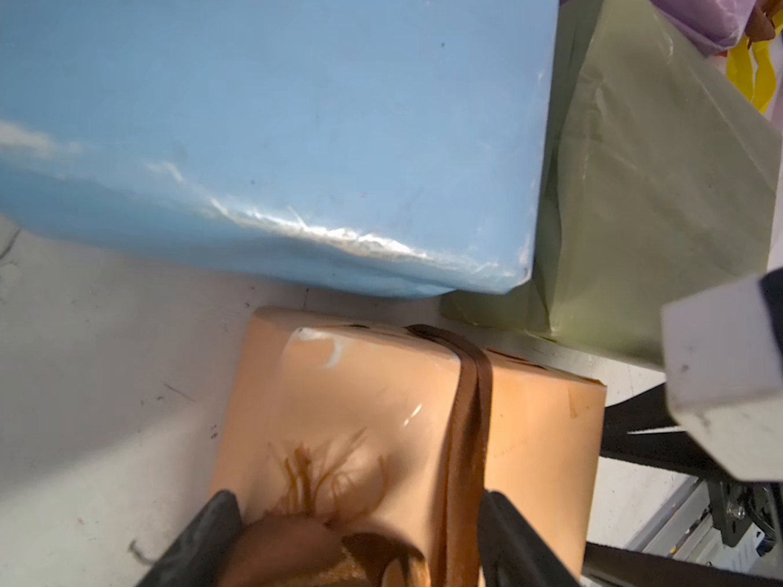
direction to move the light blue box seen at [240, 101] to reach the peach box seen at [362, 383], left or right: right
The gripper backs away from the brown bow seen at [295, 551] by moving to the right.
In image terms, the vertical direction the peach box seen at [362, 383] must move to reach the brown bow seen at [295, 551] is down.
